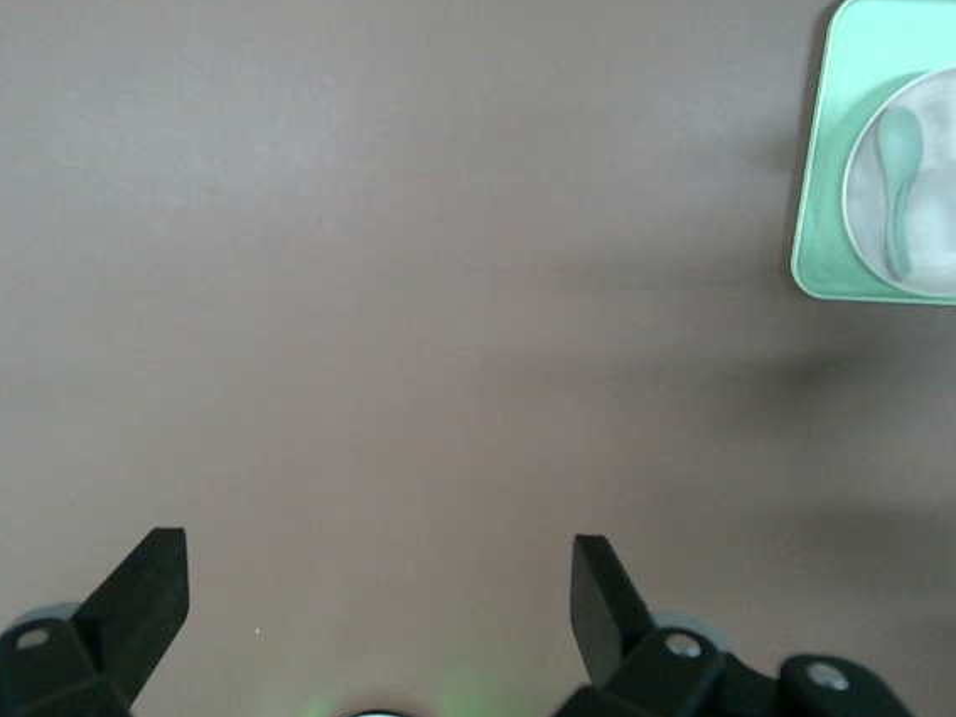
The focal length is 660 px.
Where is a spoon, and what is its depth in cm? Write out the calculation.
Pixel: (897, 127)
Edge pixels: (900, 107), (900, 277)
Size in pixels = 277 - 107 = 170 px
Real size: about 15.1 cm
Depth = focal length * real size / size in pixels = 660 * 15.1 / 170 = 58.6 cm
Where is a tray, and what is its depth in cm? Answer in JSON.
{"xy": [891, 37], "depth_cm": 56.3}
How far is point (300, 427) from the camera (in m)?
0.645
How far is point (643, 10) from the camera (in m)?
0.564
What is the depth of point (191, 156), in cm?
59.5
